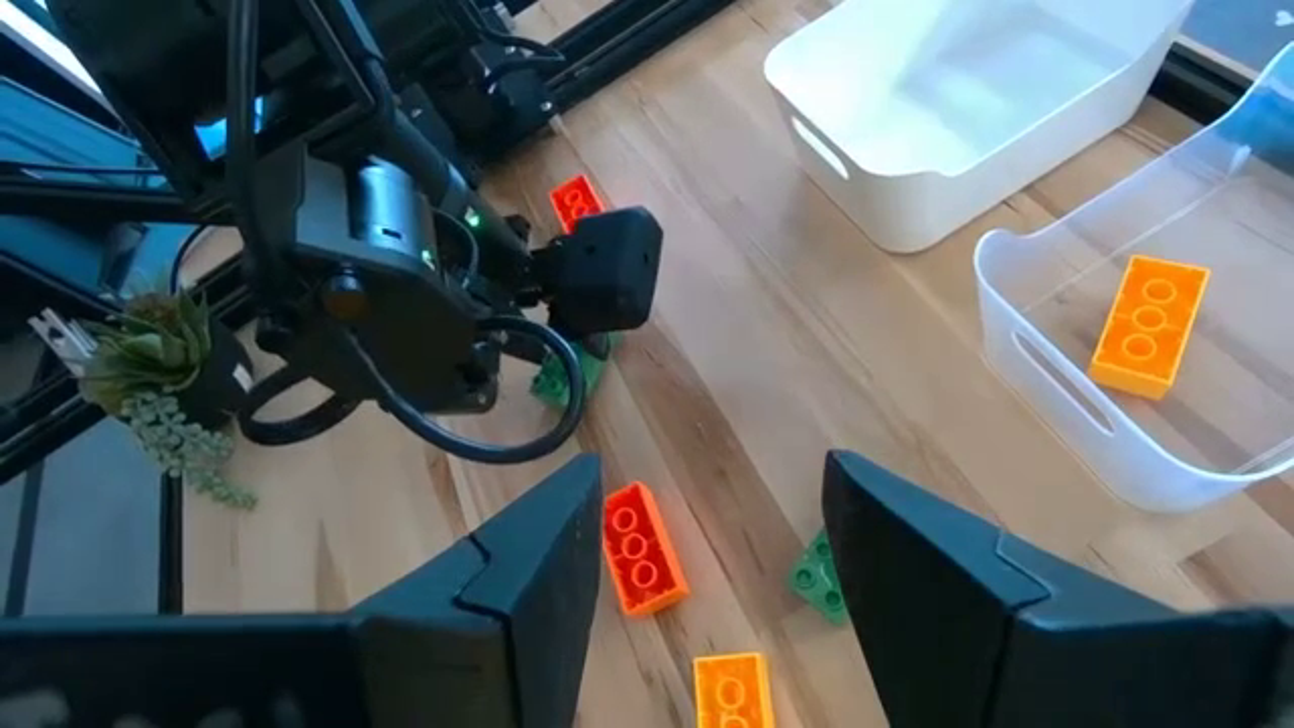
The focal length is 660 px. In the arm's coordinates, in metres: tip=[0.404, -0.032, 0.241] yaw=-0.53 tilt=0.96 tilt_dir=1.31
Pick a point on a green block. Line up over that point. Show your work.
Green block: pixel (815, 583)
Where the gripper would land: (869, 662)
Offset right in the image: about -0.017 m
Offset up in the image: about 0.034 m
Image right, in the arm's axes = (cos(yaw), sin(yaw)) = (cos(-0.53), sin(-0.53)) = (0.863, -0.506)
Image up, in the arm's axes = (-sin(yaw), cos(yaw)) = (0.506, 0.863)
Move = offset right * image right + offset up * image up = -0.017 * (0.863, -0.506) + 0.034 * (0.506, 0.863) = (0.003, 0.038) m
Target = tip + move = (0.404, -0.032) + (0.003, 0.038) = (0.407, 0.006) m
Length of the move = sqrt(0.003^2 + 0.038^2) = 0.038 m
Already lined up (within 0.02 m)? 0.038 >= 0.02, so no
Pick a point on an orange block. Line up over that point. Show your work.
Orange block: pixel (1135, 365)
Where the gripper would land: (869, 662)
Offset right in the image: about 0.144 m
Offset up in the image: about 0.119 m
Image right, in the arm's axes = (cos(yaw), sin(yaw)) = (cos(-0.53), sin(-0.53)) = (0.863, -0.506)
Image up, in the arm's axes = (-sin(yaw), cos(yaw)) = (0.506, 0.863)
Move = offset right * image right + offset up * image up = 0.144 * (0.863, -0.506) + 0.119 * (0.506, 0.863) = (0.184, 0.030) m
Target = tip + move = (0.404, -0.032) + (0.184, 0.030) = (0.588, -0.002) m
Length of the move = sqrt(0.184^2 + 0.030^2) = 0.186 m
Already lined up (within 0.02 m)? 0.186 >= 0.02, so no
